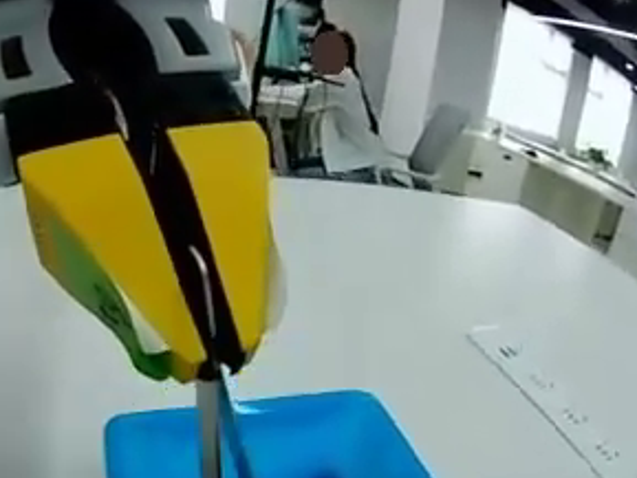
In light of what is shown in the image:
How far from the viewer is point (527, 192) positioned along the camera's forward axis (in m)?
2.84

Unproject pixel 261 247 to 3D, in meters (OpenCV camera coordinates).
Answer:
(-0.010, 0.002, 0.082)

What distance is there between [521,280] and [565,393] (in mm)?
236

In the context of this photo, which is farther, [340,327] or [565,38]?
[565,38]

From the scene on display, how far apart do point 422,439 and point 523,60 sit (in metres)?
5.45

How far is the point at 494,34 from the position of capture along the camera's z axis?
397.1 centimetres

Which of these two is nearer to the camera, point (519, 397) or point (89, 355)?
point (89, 355)

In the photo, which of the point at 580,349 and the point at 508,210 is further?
the point at 508,210

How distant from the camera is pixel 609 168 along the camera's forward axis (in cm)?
473.9

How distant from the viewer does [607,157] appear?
4876 millimetres

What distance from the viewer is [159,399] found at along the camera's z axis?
24.1 centimetres

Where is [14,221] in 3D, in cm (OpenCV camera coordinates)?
(-32.4, -3.2, 42.9)

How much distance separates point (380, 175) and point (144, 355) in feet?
6.78

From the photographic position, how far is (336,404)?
20.0cm

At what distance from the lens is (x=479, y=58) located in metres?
4.01

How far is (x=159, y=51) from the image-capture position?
10.8 cm

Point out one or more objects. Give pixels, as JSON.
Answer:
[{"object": "tweezers", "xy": [210, 452]}]

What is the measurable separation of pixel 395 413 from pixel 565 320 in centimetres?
31.6
